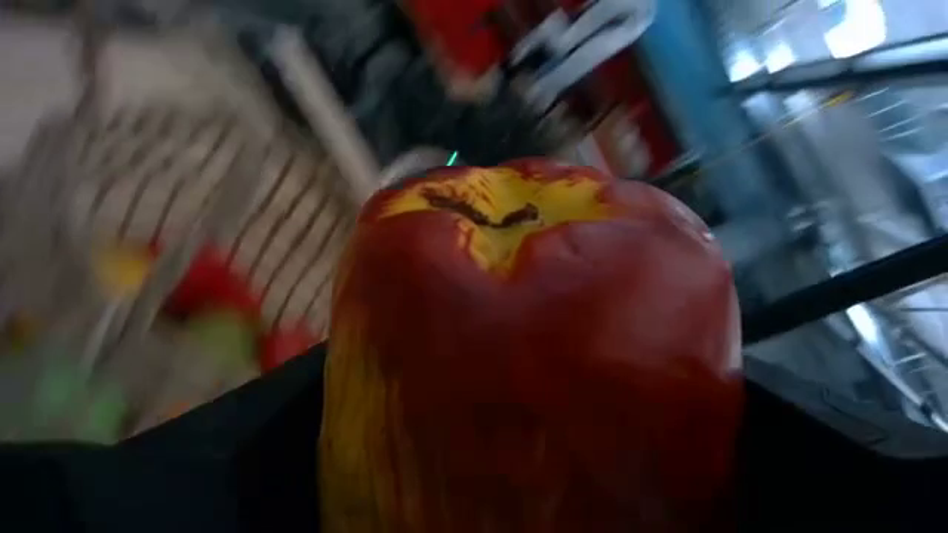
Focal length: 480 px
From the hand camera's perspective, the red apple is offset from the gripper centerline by 2.3 centimeters up.
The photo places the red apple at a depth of 6.6 centimeters.
